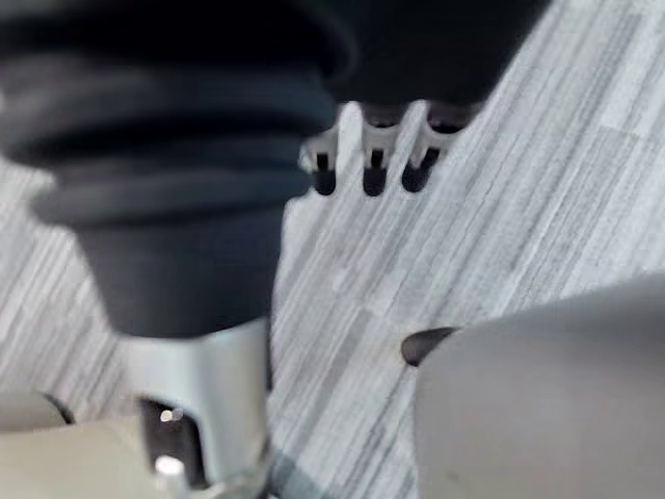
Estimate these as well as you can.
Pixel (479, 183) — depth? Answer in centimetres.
That's 65.8 cm.
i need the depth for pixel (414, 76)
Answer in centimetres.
6.7 cm or so.
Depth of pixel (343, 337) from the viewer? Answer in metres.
Close to 0.662 m.
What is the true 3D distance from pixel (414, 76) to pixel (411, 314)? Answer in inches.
approx 23.5 in
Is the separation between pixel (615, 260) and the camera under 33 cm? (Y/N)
N
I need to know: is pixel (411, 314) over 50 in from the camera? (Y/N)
N
